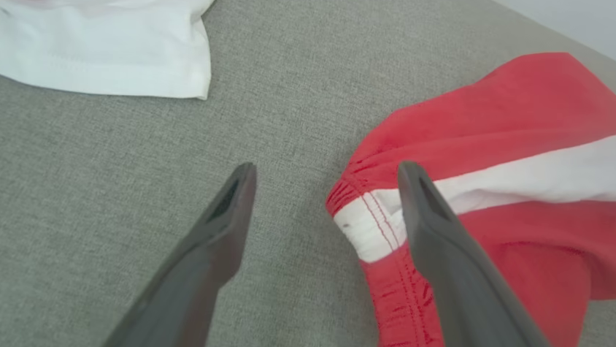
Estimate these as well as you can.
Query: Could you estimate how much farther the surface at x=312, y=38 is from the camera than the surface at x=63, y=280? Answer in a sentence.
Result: Depth difference is 97 millimeters.
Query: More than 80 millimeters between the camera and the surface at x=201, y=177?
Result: Yes
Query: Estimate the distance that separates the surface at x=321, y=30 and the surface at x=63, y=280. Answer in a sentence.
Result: It comes to 218 millimeters.
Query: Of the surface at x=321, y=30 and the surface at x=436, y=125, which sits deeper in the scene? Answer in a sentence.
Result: The surface at x=321, y=30 is further away.
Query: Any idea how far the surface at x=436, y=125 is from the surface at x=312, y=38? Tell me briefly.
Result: Looks like 112 millimeters.
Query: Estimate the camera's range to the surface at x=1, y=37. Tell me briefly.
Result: Roughly 184 millimeters from the viewpoint.
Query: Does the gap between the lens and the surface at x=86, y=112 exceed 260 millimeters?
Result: No
